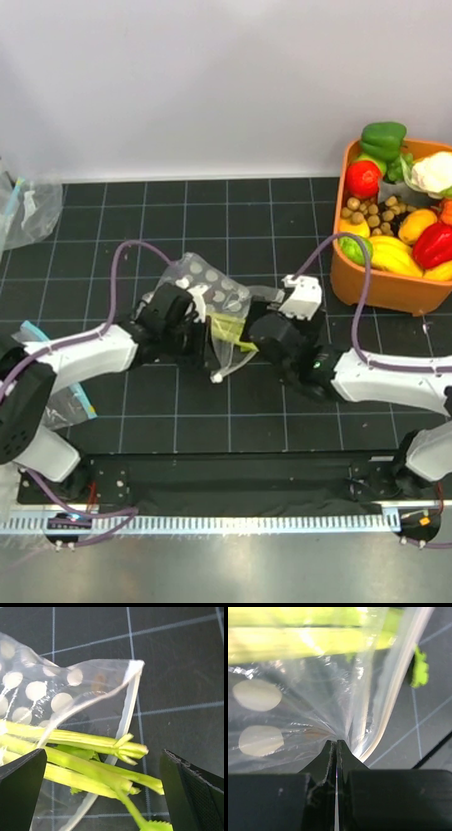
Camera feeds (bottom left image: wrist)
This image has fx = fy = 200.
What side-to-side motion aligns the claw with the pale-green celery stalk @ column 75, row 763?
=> Left 27mm.
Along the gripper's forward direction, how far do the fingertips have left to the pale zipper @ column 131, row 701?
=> ~100mm.
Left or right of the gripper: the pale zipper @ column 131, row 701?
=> Right.
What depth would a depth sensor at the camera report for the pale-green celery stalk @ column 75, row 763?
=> ~206mm.
